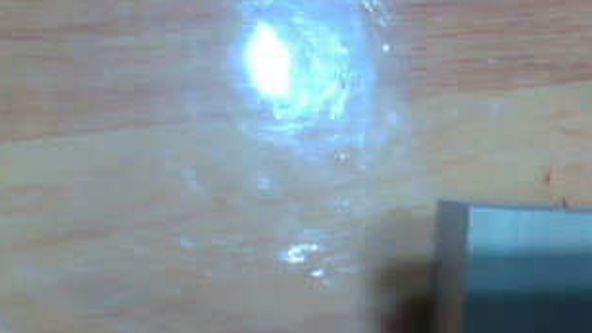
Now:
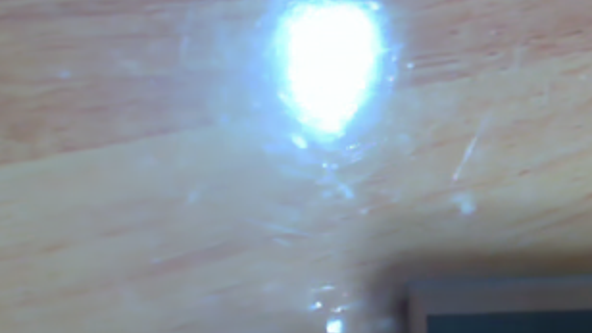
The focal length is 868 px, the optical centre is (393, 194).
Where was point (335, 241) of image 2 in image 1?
[188, 231]
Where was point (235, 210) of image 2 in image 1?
[110, 201]
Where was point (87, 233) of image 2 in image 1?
out of view
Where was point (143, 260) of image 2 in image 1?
[33, 234]
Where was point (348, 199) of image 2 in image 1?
[201, 199]
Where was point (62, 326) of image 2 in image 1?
out of view
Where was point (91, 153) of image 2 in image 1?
out of view
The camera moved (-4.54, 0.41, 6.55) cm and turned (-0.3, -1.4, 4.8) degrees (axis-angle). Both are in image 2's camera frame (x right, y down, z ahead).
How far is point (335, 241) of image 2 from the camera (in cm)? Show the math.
In image 1: (188, 231)
Lens distortion: small
With the camera's turn undone = (188, 231) rotated by (0.3, 1.4, -4.8) degrees = (214, 242)
Parallax in x = 214 - 335 = -121 px
Pixels from centre = 214 - 393 = -179 px
Depth = (focal length * move right - pixels from centre * move ahead) / parallax = (868 * (-4.54) - (-179) * 6.55) / (-121) = (-3940.72 - (-1172.45)) / (-121) = -2768.27 / (-121) = 22.9 cm
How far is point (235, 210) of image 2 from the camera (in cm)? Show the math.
In image 1: (110, 201)
Lens distortion: small
With the camera's turn undone = (110, 201) rotated by (0.3, 1.4, -4.8) degrees = (135, 219)
Parallax in x = 135 - 235 = -100 px
Pixels from centre = 135 - 393 = -258 px
Depth = (focal length * move right - pixels from centre * move ahead) / parallax = (868 * (-4.54) - (-258) * 6.55) / (-100) = (-3940.72 - (-1689.9)) / (-100) = -2250.82 / (-100) = 22.5 cm
